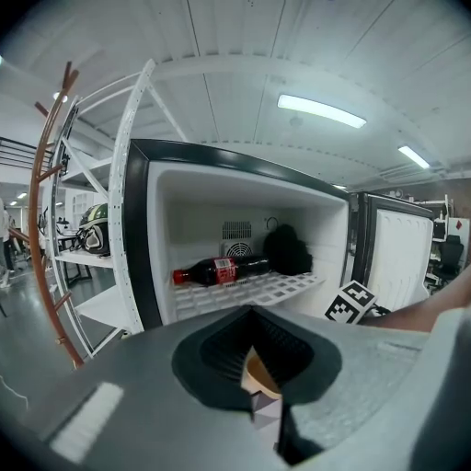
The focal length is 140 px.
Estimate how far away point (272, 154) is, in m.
3.04
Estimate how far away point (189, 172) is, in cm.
12.2
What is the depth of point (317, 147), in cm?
255.4
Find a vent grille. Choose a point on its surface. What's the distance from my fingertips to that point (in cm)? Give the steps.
Where the fingertips would meet: pixel (257, 299), depth ≈ 11.0 cm
Vent grille: pixel (234, 229), depth ≈ 37.6 cm
Forward = object depth - fingertip depth = 37.6 - 11.0 = 26.6 cm
Right of the fingertips ≈ -4.7 cm
Down from the fingertips ≈ -7.2 cm
Total distance = sqrt(forward^2 + right^2 + down^2) = sqrt(26.6^2 + (-4.7)^2 + (-7.2)^2) = 28.0 cm
